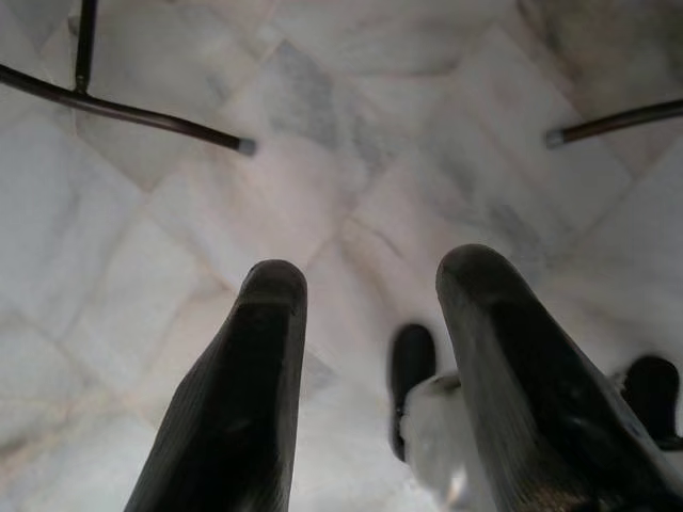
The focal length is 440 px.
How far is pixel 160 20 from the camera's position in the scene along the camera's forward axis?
0.756 meters

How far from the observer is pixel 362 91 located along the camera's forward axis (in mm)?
681

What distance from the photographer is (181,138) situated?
71.2 centimetres

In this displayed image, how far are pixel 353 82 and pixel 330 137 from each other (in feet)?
0.302

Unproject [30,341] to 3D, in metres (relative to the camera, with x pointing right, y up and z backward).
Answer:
(-0.510, -0.139, -0.725)

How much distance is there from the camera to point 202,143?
0.706 m

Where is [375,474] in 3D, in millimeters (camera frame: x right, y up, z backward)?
(46, -317, -647)

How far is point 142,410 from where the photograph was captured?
27.40 inches

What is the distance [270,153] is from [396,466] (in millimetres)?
505

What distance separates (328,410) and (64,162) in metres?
0.590

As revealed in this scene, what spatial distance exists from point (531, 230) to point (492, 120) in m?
0.175

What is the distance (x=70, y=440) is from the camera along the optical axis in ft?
2.323

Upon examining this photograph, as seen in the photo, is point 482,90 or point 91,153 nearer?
point 482,90

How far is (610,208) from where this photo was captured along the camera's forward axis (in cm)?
63.8

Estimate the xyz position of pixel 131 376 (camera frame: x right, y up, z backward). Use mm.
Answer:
(-334, -188, -700)

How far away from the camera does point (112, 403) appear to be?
70.2cm

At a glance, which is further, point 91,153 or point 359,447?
point 91,153

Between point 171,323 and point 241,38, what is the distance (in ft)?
1.537

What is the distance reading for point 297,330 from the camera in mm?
85

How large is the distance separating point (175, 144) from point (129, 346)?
329 millimetres

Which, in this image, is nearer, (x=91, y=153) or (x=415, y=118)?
(x=415, y=118)
